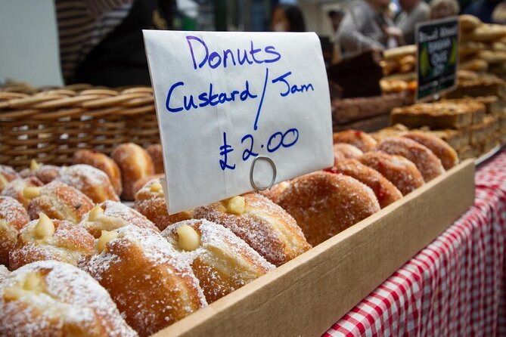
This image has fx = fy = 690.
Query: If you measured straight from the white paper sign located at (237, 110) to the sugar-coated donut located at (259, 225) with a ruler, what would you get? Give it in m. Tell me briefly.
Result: About 0.094 metres.
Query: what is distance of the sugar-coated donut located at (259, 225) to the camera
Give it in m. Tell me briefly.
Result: Maybe 0.524 metres.
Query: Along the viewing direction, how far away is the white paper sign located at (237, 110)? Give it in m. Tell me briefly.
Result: Roughly 0.548 metres.
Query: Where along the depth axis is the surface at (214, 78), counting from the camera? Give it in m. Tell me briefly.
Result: Close to 0.533 metres.
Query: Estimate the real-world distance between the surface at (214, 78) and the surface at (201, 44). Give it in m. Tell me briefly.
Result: approx 0.028 metres
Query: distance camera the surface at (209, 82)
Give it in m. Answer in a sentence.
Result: It's about 0.529 metres away.
